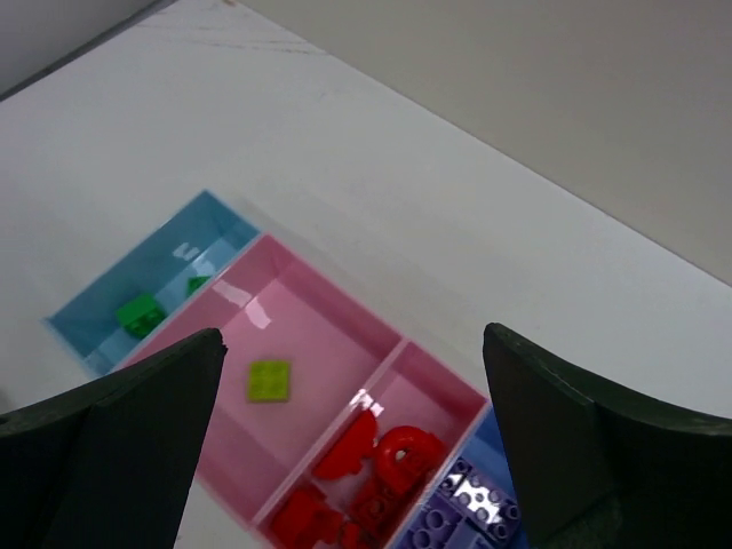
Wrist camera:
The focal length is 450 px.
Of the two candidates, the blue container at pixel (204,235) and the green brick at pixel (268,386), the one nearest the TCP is the green brick.
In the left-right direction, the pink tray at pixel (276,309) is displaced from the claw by 80 mm to the left.
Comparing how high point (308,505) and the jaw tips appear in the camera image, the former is lower.
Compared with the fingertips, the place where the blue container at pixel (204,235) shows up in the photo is higher.
